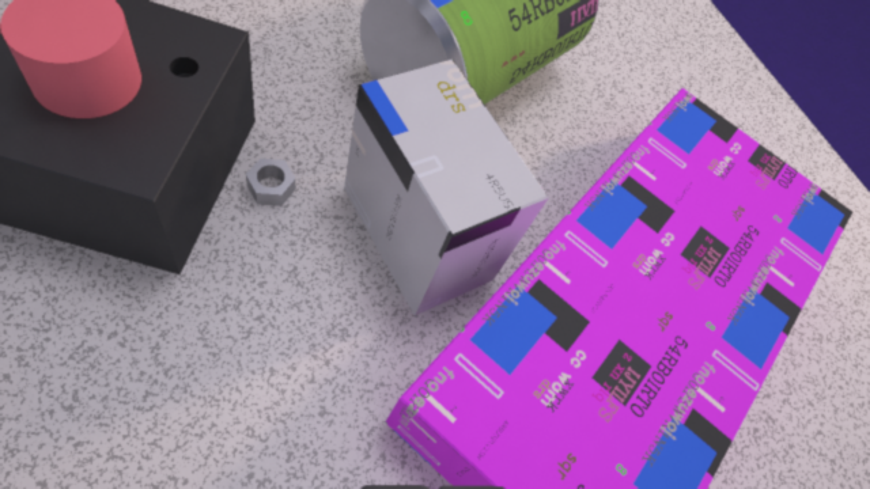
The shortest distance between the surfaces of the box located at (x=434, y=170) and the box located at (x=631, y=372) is 0.7 cm.
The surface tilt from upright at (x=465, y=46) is 47 deg.
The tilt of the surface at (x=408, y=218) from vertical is 0 deg.
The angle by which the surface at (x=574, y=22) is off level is 70 deg.
